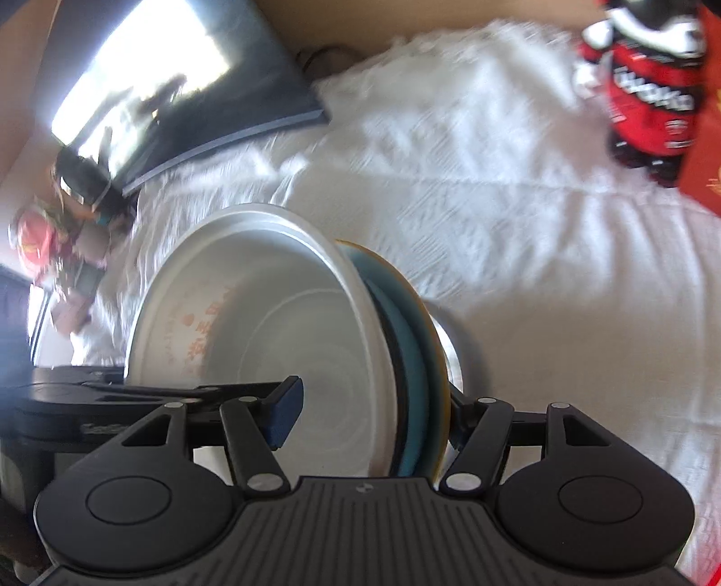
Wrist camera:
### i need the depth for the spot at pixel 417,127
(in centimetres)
~33.4 cm

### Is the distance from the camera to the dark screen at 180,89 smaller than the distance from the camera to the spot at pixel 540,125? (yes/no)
no

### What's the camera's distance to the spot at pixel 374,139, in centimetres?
~35.5 cm

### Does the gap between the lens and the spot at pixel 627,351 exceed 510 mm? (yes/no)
no

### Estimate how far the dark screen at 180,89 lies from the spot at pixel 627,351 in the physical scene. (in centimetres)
~58.2 cm

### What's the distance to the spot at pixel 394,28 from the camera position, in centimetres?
~30.1 cm

